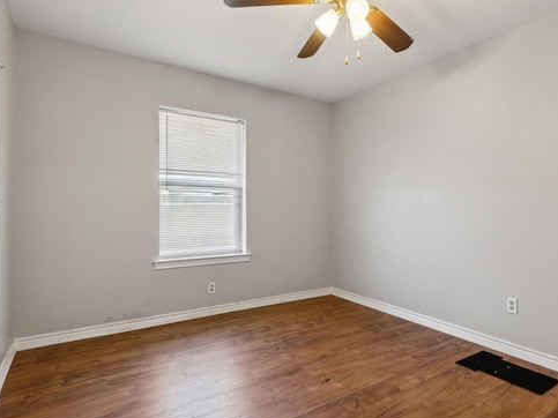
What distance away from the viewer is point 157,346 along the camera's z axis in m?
2.89

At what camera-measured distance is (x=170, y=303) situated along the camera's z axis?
11.5 ft

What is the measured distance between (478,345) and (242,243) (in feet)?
8.21

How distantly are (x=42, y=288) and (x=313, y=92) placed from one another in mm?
3290

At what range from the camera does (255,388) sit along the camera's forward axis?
2.19 metres

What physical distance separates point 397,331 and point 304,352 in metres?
0.97

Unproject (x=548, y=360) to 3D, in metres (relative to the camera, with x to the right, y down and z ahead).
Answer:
(1.92, 1.08, 2.32)

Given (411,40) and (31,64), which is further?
(31,64)

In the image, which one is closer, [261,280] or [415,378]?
[415,378]

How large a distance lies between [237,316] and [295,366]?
1.25 metres

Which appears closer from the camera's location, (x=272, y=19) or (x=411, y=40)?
(x=411, y=40)

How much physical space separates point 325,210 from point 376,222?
32.0 inches

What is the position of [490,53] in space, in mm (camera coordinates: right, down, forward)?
(1728, -1269, 2710)

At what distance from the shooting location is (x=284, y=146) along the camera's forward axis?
164 inches

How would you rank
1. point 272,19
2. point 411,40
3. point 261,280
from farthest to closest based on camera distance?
point 261,280, point 272,19, point 411,40

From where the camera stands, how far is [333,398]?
2.04 metres

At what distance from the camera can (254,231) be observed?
3.97 meters

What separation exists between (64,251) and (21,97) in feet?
4.11

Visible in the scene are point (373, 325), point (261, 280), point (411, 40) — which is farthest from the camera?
point (261, 280)

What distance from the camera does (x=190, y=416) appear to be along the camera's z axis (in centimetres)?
193

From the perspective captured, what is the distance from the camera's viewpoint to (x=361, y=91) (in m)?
4.02

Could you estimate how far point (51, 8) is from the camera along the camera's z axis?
2.58 meters

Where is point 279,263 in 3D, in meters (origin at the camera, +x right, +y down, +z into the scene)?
(0.01, 0.65, 4.12)
